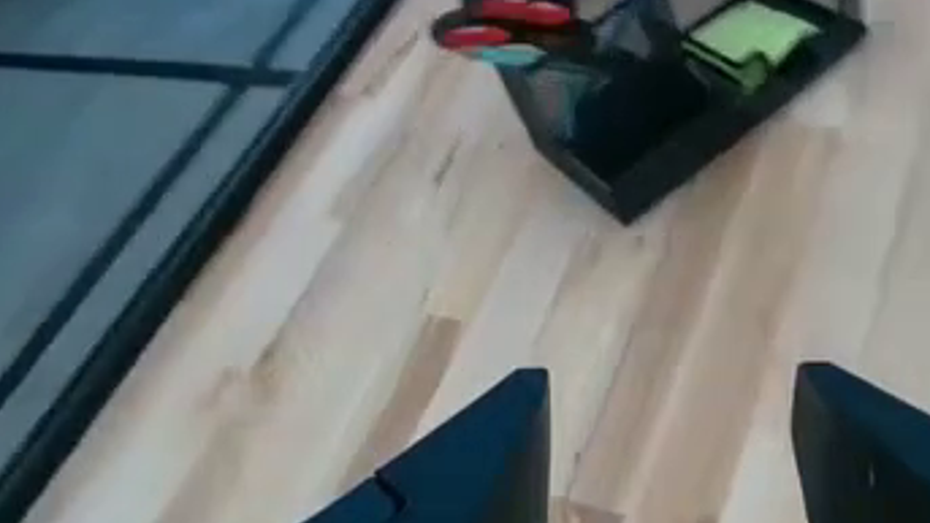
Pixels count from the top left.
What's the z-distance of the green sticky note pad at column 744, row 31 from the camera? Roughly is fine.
0.59 meters
